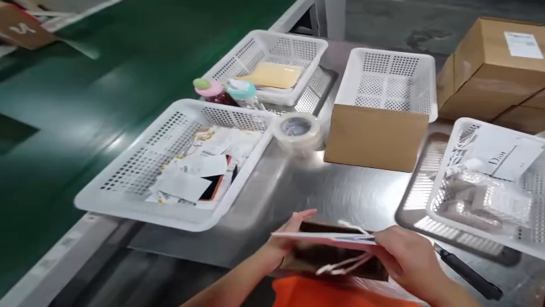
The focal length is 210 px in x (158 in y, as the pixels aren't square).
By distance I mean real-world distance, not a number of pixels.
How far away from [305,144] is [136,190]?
1.523 ft

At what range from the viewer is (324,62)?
308.7 centimetres

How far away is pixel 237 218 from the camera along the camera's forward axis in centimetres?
68.7

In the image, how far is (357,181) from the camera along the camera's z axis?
1.901 feet

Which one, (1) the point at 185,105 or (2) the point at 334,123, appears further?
(1) the point at 185,105

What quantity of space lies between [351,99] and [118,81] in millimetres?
791

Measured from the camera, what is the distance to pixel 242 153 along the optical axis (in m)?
0.724

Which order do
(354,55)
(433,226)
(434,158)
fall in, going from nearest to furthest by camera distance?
(433,226)
(434,158)
(354,55)

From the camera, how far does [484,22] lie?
0.378m

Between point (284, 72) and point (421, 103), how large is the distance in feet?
1.812

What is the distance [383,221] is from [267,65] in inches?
32.75

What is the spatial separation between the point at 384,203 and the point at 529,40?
0.662 m

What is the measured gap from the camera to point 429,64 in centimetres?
59.5

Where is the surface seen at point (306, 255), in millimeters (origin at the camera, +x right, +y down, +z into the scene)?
(81, 318, 527)

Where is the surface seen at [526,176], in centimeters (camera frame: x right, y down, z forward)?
(72.0, 10.1, 42.5)

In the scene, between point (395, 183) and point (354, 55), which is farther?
point (354, 55)

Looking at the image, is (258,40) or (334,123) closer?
(334,123)

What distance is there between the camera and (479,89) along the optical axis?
1.441ft

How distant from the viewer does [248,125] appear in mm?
750

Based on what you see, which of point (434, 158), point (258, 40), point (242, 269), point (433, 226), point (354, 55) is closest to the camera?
point (242, 269)

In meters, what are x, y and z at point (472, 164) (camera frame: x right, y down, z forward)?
(0.553, 0.048, 0.467)

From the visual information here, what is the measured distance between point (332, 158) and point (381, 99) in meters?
0.355

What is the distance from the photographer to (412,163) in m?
0.534
